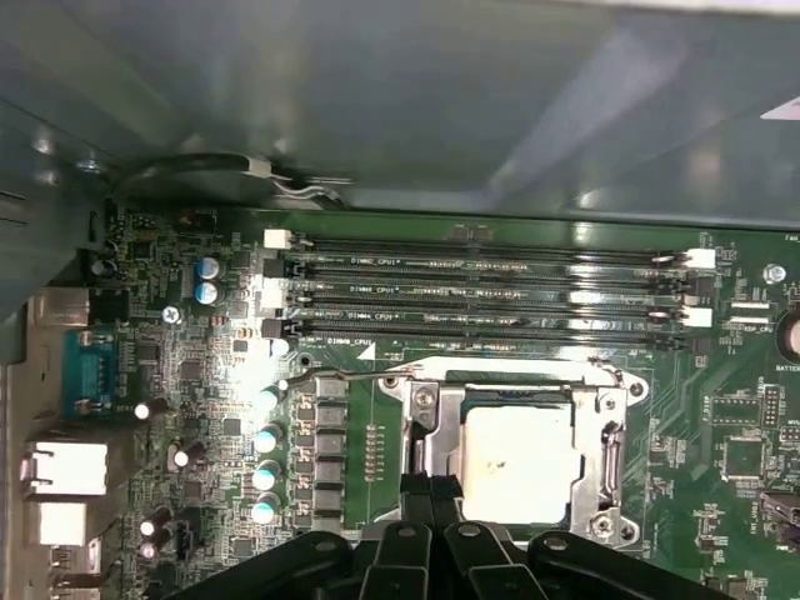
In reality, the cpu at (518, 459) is 45 mm wide.
